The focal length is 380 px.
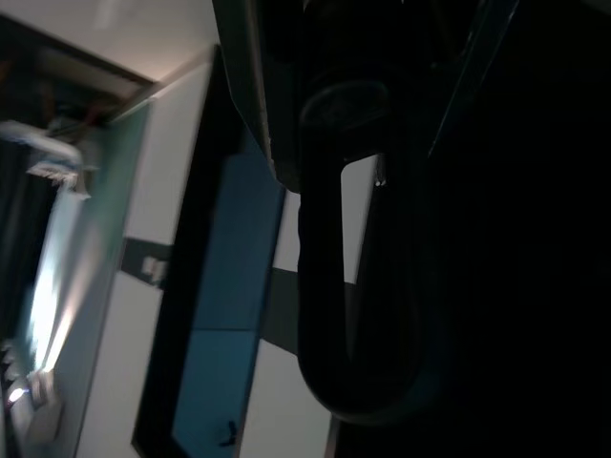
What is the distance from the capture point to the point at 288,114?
0.07m

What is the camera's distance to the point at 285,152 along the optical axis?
7.4 centimetres

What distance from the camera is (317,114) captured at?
0.07 metres

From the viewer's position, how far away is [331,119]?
0.222ft

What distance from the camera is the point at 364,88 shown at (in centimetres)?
6.3

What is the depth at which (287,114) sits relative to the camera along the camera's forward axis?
66 millimetres

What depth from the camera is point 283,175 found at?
8.1 cm

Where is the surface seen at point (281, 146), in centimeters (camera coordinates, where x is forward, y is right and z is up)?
(7.3, -0.4, 1.7)

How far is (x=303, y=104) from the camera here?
2.58 inches

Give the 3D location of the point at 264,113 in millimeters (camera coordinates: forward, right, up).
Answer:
(66, -7, 21)

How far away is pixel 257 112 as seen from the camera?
67 millimetres

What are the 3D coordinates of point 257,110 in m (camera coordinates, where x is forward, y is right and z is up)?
(0.066, -0.008, 0.022)
